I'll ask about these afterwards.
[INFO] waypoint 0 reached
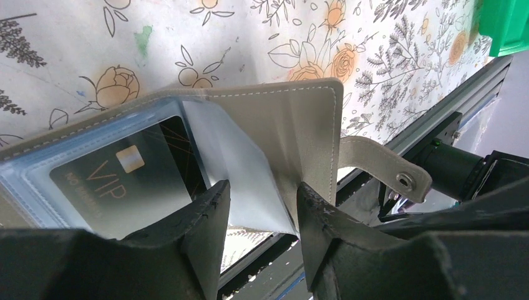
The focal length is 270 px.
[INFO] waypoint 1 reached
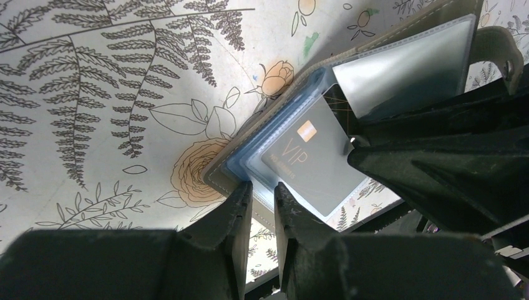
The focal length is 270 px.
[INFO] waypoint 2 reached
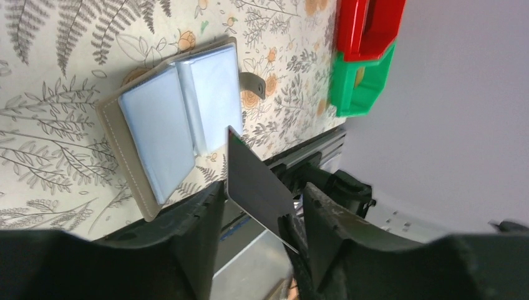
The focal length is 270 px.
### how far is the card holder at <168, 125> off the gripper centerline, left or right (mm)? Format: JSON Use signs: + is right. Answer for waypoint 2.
{"right_mm": -73}

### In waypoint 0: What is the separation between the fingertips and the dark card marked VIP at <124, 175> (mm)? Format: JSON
{"answer_mm": 69}

